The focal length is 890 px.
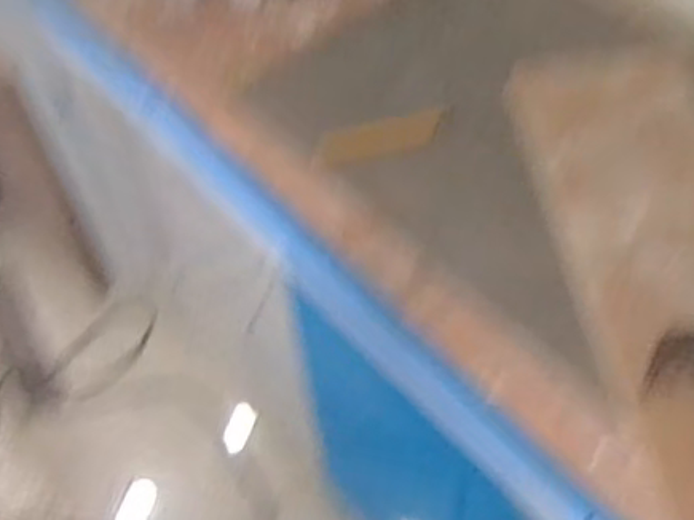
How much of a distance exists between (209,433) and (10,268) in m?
0.567

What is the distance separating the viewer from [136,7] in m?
1.229

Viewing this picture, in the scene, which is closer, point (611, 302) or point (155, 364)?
point (611, 302)

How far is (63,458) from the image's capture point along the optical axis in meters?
1.705

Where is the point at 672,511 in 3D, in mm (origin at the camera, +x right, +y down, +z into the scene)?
(274, 212, 755)

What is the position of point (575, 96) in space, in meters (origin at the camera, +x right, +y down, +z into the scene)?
(0.258, -0.185, 1.014)

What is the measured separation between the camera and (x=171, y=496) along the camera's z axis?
1.651 meters

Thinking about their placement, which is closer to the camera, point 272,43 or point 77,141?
point 272,43

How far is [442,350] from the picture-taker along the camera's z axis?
87.3cm

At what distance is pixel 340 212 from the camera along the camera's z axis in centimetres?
94.6

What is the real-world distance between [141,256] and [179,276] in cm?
9.0

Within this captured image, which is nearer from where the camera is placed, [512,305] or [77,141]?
[512,305]

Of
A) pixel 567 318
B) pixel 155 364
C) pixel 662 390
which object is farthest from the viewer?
pixel 155 364

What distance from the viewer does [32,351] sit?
1802 mm

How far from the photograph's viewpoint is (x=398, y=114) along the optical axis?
40.51 inches

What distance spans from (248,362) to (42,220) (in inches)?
19.55

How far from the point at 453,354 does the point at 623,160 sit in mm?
290

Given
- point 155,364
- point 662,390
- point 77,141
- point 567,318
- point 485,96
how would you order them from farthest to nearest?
1. point 155,364
2. point 77,141
3. point 485,96
4. point 567,318
5. point 662,390

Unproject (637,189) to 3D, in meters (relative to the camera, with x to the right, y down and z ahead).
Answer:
(0.302, -0.074, 0.933)

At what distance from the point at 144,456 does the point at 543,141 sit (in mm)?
1070

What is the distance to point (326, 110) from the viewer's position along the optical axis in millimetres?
1029

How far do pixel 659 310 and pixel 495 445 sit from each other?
20.2cm

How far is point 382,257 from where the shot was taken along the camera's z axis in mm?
920
